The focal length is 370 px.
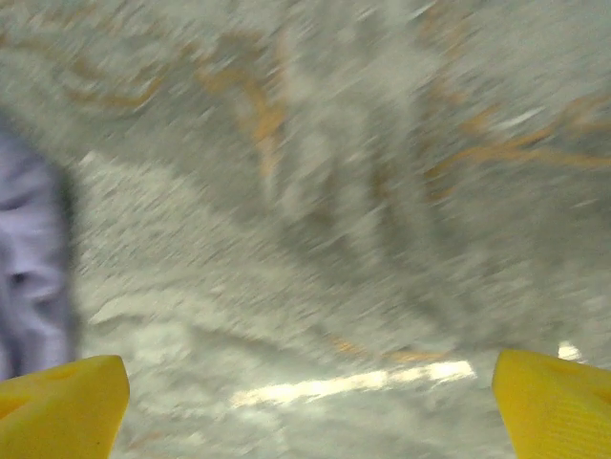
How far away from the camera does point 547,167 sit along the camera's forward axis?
0.295ft

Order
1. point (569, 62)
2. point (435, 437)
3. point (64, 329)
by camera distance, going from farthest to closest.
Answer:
1. point (64, 329)
2. point (435, 437)
3. point (569, 62)

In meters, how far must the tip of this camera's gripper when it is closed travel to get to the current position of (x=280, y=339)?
0.02

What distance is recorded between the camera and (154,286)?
12.1 centimetres

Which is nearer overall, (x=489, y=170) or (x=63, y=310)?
(x=489, y=170)

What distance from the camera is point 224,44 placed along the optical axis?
0.10m

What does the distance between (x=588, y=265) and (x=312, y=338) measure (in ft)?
0.25

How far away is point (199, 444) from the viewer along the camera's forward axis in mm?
132

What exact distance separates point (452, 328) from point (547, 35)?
0.247ft

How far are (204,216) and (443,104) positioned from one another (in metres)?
0.07

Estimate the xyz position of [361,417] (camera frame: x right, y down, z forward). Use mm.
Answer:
(17, 58, 116)

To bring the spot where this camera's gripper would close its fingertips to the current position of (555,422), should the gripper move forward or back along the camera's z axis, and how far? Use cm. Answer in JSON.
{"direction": "back", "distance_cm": 2.0}

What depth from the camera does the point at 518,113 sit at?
0.09 meters

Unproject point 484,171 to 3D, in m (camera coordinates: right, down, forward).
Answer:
(0.045, -0.015, 0.093)

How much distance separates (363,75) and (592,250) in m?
0.07

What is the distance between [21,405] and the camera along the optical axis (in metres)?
0.07

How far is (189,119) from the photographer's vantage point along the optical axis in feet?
0.35

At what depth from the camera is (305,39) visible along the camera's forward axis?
95 mm

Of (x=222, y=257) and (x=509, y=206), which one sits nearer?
(x=509, y=206)

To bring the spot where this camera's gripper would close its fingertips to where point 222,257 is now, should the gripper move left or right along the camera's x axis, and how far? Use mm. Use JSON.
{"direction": "left", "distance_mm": 27}

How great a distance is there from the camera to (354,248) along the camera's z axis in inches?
4.11

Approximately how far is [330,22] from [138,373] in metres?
0.13

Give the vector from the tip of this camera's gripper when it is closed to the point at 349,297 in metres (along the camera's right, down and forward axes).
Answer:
(0.011, -0.016, 0.015)

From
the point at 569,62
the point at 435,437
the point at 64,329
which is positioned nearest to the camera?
the point at 569,62

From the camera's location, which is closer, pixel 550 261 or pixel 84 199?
pixel 550 261

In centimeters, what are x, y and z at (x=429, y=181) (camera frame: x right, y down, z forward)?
(3.2, -1.3, 9.6)
